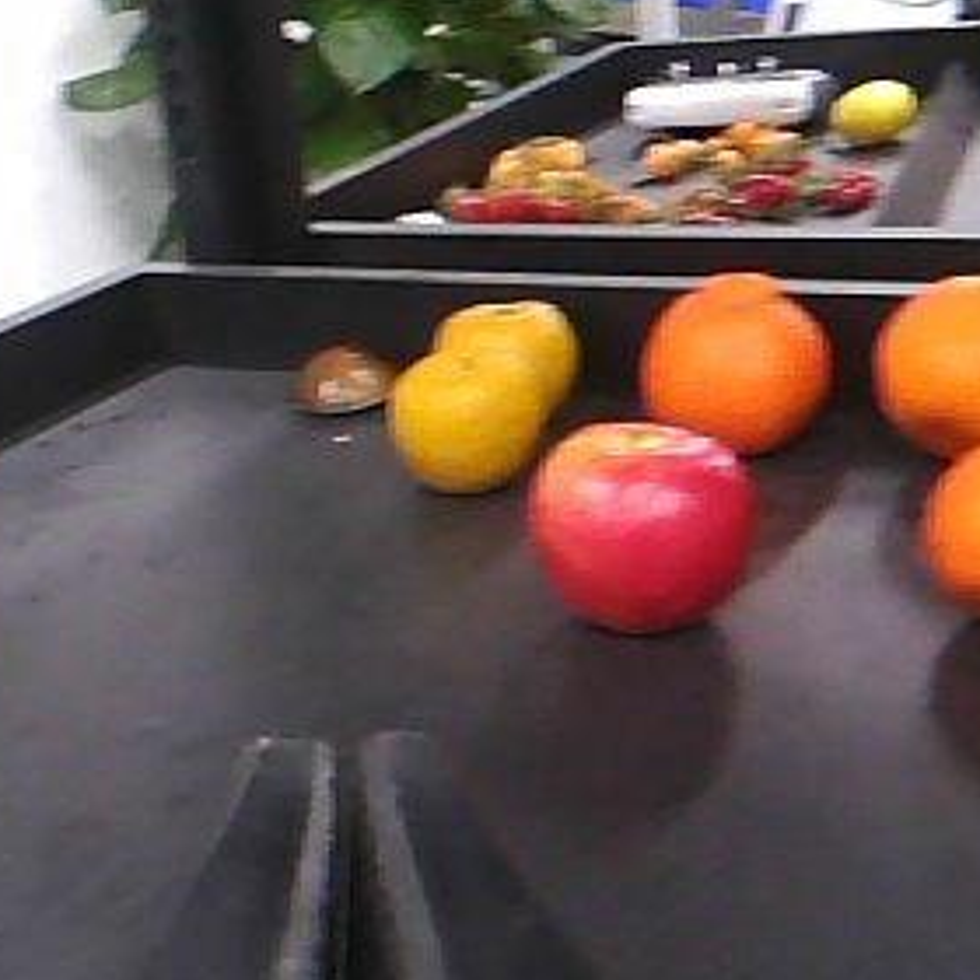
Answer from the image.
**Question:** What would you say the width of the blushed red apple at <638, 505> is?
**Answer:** 9.3 cm

